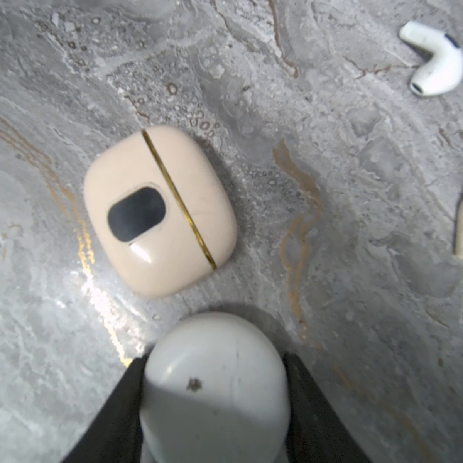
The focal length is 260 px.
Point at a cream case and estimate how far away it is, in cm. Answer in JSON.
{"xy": [160, 211], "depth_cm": 8.1}
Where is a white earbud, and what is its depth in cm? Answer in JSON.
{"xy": [438, 76], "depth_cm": 10.1}
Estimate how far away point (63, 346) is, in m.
0.10
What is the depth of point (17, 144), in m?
0.11
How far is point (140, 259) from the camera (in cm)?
8.1
